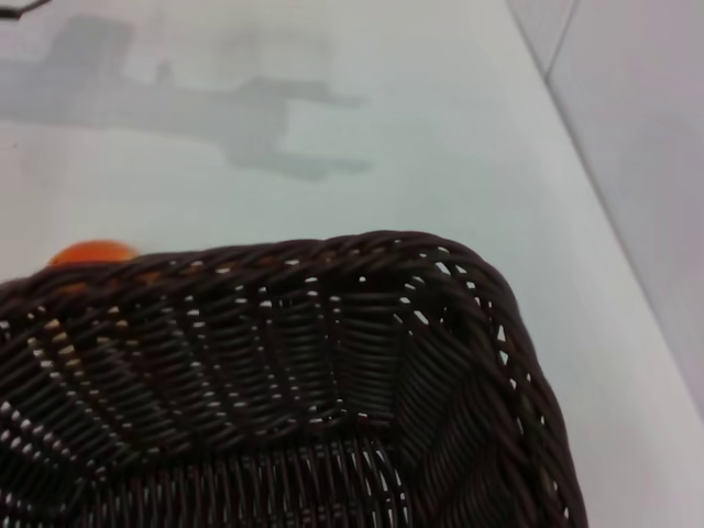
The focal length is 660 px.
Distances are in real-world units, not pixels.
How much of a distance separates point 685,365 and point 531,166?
0.552 feet

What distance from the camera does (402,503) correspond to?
0.311 metres

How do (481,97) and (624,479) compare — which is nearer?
(624,479)

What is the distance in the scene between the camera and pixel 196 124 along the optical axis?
1.551ft

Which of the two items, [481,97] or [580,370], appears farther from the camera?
[481,97]

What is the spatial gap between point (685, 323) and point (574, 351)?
0.191 ft

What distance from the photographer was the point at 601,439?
1.128ft

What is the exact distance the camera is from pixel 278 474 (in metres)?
0.316

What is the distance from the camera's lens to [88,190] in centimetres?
42.9

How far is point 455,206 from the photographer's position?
0.435 meters

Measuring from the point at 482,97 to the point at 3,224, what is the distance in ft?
1.119

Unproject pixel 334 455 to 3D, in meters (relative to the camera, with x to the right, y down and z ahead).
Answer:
(-0.012, 0.092, 0.324)

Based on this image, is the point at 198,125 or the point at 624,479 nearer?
the point at 624,479

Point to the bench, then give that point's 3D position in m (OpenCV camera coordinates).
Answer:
(418, 143), at (0.042, -0.086, 0.470)

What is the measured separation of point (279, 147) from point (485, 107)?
0.524ft

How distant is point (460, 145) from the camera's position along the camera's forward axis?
47.2 centimetres

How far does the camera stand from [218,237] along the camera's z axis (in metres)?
0.411

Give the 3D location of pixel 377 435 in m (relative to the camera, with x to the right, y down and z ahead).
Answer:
(0.009, 0.083, 0.327)
